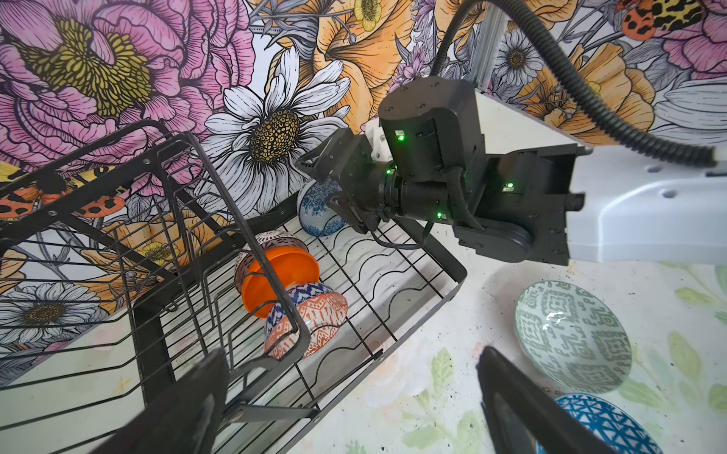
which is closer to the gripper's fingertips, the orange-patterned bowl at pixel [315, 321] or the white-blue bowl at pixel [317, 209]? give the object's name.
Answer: The orange-patterned bowl
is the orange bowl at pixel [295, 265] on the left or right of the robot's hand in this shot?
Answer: Left
